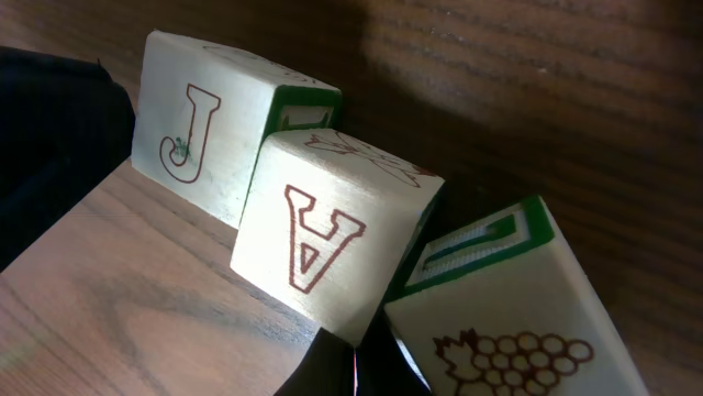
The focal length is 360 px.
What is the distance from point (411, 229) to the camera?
5.5 cm

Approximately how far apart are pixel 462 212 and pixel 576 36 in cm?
4.0

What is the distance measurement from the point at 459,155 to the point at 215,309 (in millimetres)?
93

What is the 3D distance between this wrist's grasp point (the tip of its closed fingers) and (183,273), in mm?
62

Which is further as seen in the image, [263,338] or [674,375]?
[263,338]

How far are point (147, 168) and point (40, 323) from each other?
0.505 feet

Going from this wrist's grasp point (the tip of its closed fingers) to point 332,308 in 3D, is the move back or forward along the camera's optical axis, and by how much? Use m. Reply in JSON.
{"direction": "back", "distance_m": 0.033}

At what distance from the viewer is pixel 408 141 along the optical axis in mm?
82

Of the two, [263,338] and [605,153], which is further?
[263,338]

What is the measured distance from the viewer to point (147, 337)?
5.39 inches

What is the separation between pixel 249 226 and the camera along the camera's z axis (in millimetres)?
65

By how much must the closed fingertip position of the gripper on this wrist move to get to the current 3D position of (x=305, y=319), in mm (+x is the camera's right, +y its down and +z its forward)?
(-12, 2, 11)

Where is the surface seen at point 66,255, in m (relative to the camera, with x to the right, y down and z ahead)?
(-0.116, 0.024, 0.145)

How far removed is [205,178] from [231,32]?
0.154 feet

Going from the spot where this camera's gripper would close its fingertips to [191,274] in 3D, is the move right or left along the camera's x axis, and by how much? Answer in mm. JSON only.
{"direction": "left", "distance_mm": 53}

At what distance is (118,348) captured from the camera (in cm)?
14.6

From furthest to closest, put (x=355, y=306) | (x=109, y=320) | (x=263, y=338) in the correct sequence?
(x=109, y=320) → (x=263, y=338) → (x=355, y=306)

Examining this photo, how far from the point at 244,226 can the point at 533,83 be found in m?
0.063

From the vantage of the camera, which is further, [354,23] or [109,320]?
[109,320]

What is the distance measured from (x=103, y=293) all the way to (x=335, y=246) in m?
0.129

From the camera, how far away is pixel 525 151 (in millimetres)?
74

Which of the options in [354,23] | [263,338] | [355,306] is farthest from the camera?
[263,338]

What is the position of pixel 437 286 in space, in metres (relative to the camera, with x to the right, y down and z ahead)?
(0.014, 0.014, 0.055)

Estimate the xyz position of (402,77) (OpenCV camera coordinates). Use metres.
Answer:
(0.012, -0.026, 0.079)

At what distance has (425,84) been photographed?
78mm

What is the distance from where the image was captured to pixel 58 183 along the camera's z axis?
0.219 ft

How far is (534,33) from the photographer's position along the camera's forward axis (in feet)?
0.224
